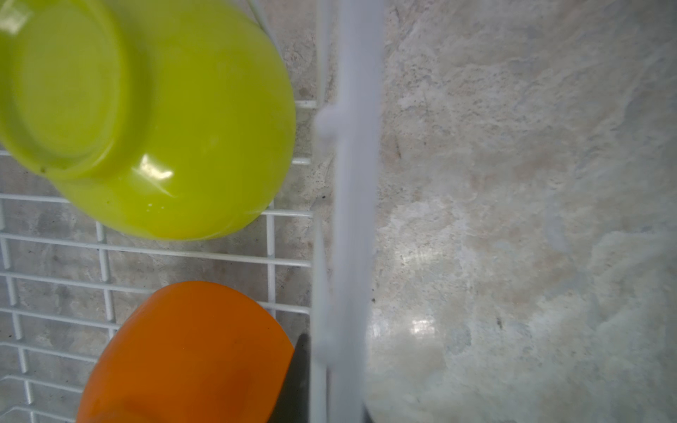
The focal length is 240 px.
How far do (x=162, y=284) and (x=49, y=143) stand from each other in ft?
0.447

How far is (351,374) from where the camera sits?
0.071 m

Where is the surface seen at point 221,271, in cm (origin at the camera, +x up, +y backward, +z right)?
(-4.0, -17.2, -7.1)

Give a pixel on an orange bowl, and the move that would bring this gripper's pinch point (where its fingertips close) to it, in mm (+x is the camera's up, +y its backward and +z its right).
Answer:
[183,359], offset (-9, -9, -58)

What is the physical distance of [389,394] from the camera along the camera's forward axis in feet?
0.545

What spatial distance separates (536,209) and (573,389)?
0.110 meters

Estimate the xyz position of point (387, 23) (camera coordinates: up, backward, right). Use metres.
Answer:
(0.101, -0.135, 0.039)

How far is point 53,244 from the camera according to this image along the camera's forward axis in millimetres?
191

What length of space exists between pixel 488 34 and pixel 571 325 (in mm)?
166

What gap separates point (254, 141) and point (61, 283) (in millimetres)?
232

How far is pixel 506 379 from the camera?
15.3cm

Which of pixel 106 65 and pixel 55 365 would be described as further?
pixel 55 365

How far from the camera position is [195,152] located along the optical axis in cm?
7.7

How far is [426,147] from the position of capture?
141mm

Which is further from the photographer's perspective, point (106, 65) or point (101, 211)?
point (101, 211)

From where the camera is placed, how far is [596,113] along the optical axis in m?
0.126

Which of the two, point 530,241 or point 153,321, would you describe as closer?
point 153,321

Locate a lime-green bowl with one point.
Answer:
(146, 121)

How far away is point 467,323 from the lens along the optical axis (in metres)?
0.152
